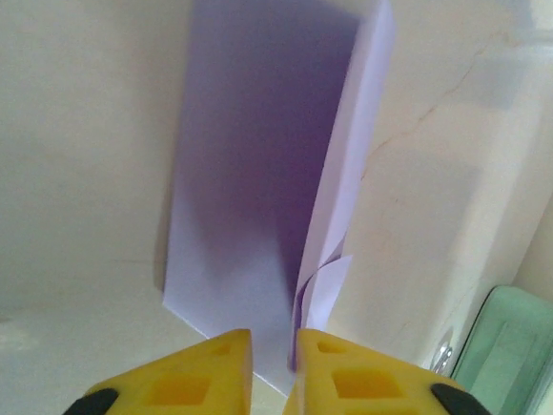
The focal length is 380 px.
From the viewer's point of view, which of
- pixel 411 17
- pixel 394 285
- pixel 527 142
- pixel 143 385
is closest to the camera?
pixel 143 385

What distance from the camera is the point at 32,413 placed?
98mm

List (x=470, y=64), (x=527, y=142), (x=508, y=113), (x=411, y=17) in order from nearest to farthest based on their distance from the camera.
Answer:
(x=411, y=17) → (x=470, y=64) → (x=508, y=113) → (x=527, y=142)

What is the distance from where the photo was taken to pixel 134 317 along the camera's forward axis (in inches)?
4.38

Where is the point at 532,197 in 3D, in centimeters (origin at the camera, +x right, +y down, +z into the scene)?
(33.3, -1.3, 49.1)

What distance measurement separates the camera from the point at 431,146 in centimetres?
21.9

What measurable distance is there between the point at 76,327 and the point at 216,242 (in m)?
0.047

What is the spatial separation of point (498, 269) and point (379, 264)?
343 millimetres

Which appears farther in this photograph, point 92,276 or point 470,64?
point 470,64

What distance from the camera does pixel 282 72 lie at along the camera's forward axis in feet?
0.395

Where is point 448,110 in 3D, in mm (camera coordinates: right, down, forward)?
(100, -57, 220)

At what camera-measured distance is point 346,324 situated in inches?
8.52

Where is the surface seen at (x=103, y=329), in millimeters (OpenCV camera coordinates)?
(-49, 35, 105)

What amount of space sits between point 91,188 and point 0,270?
0.086ft

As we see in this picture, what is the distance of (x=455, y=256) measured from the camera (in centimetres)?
32.6

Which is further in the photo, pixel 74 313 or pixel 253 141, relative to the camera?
pixel 253 141

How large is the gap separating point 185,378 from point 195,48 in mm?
79

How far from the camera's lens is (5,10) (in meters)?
0.068

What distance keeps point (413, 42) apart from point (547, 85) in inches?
10.94

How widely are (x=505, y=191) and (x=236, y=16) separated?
1.209 ft

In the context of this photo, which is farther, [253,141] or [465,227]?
[465,227]

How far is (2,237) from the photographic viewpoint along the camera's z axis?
0.080 metres

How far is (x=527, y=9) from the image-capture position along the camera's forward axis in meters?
0.257
